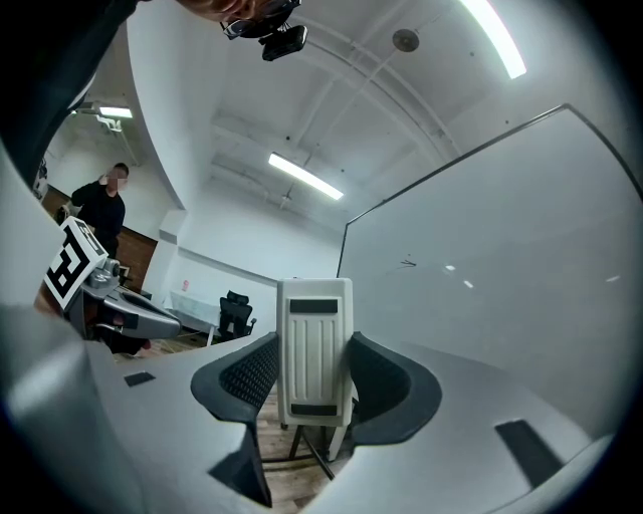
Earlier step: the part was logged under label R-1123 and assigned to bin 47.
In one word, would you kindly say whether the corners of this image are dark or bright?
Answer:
Dark
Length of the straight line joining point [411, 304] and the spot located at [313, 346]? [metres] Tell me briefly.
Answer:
Close to 0.47m.
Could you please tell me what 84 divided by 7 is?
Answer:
84 divided by 7 is 12.
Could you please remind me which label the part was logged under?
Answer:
The part was logged under label R-1123.
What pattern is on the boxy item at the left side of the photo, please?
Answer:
It has a black-and-white blocky pattern, like a square visual marker.
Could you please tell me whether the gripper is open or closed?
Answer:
The gripper is open, with its two dark fingers apart on either side of a pale ribbed object.
